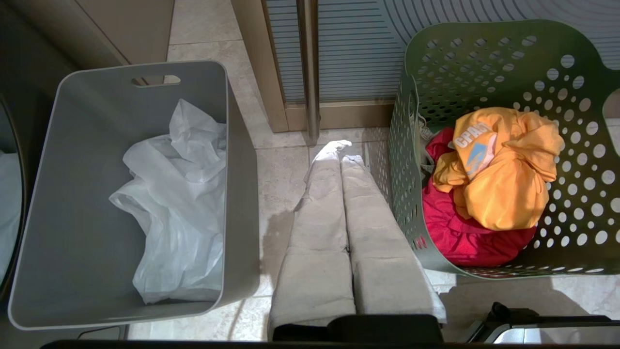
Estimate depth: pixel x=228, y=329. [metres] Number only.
0.646
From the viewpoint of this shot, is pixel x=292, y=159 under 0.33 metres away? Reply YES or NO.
NO
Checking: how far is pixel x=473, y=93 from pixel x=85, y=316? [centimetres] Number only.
76.5
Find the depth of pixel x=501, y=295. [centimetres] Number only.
65.8
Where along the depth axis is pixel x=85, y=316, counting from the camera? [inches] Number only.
17.6
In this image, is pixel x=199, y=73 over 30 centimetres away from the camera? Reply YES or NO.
YES
